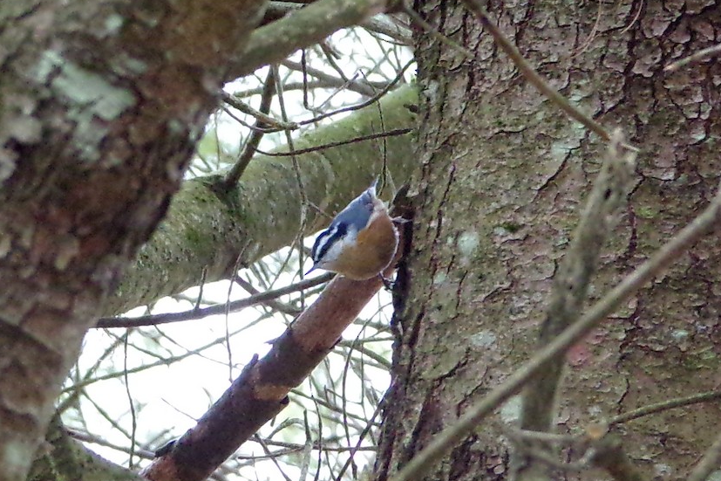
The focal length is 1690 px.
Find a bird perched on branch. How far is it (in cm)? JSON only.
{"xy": [358, 238], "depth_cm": 143.1}
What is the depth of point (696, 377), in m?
1.05
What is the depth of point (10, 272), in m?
0.71
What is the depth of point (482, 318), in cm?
109.6
